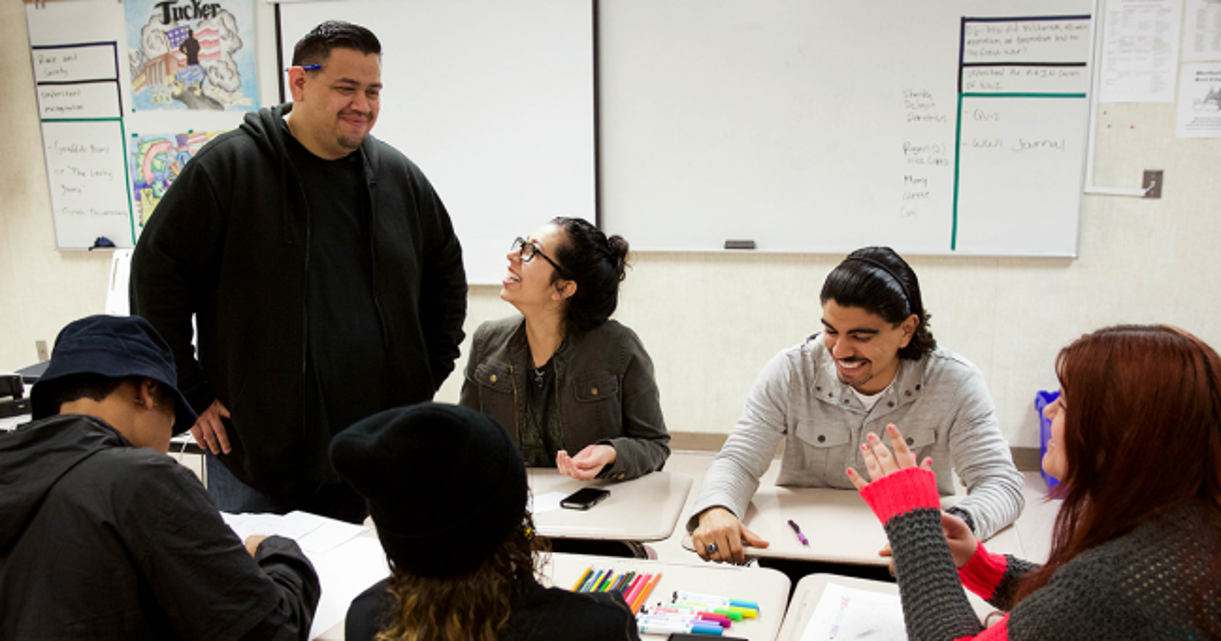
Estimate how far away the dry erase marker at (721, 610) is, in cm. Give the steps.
Edges: (676, 604), (758, 612)
Physical size across the line of sight ≈ 14.4 cm
Size in pixels = √((758 − 676)² + (612 − 604)²) = 82 px
Focal length ≈ 790 px
Depth = focal length × physical size / size in pixels = 790 × 14.4 / 82 = 138.7 cm
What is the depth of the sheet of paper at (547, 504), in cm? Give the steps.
Edges: (531, 502), (568, 494)
Physical size across the line of sight ≈ 9.2 cm
Size in pixels = √((568 − 531)² + (502 − 494)²) = 38 px
Depth = focal length × physical size / size in pixels = 790 × 9.2 / 38 = 191.3 cm
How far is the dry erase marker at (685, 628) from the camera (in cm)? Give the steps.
Edges: (637, 626), (723, 629)
Physical size across the line of sight ≈ 14.4 cm
Size in pixels = √((723 − 637)² + (629 − 626)²) = 86 px
Depth = focal length × physical size / size in pixels = 790 × 14.4 / 86 = 132.3 cm
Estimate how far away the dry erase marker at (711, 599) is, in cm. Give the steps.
Edges: (673, 596), (757, 603)
Physical size across the line of sight ≈ 15.3 cm
Size in pixels = √((757 − 673)² + (603 − 596)²) = 84 px
Depth = focal length × physical size / size in pixels = 790 × 15.3 / 84 = 143.9 cm
